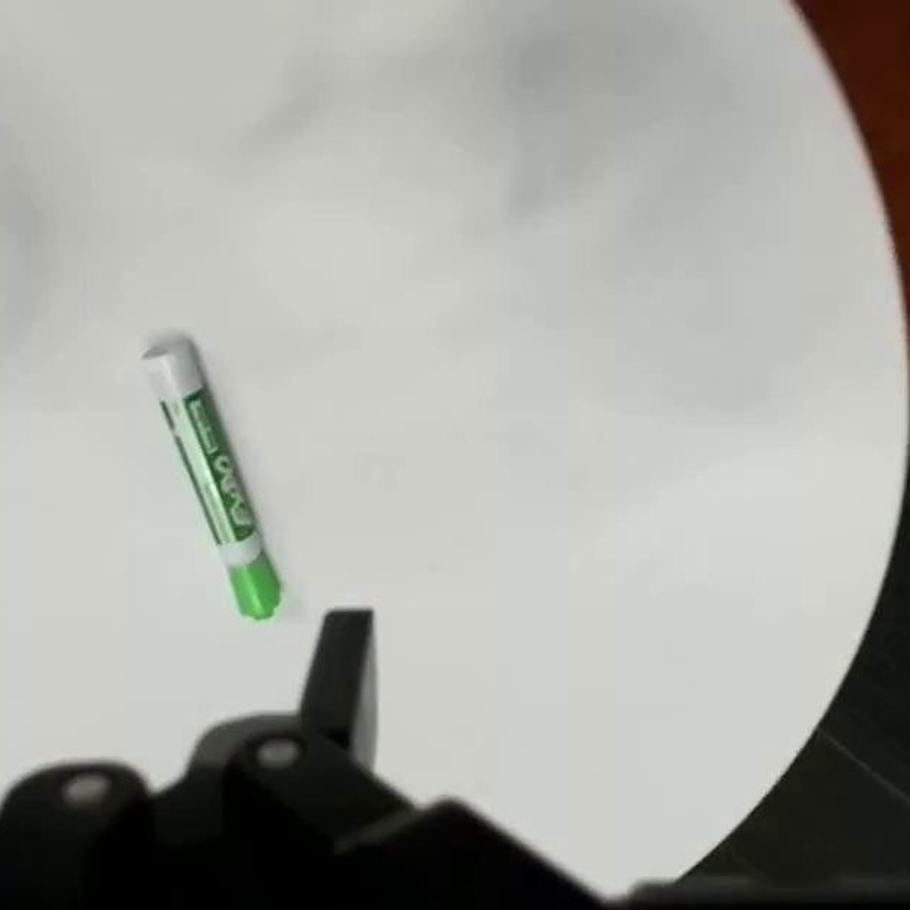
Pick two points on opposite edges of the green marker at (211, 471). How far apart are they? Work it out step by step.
True span: about 12.5 cm
Edge pixels: (164, 337), (263, 618)
Apparent span = sqrt((263 - 164)^2 + (618 - 337)^2) = 298 px
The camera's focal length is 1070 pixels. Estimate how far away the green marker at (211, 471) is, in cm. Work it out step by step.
Distance from the camera = focal length * true span / apparent span = 1070 * 12.5 / 298 = 44.9 cm
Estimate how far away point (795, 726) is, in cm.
49.0
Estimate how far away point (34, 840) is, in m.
0.101
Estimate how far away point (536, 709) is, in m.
0.489
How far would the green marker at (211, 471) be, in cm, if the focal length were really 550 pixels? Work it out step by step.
Distance from the camera = focal length * true span / apparent span = 550 * 12.5 / 298 = 23.1 cm
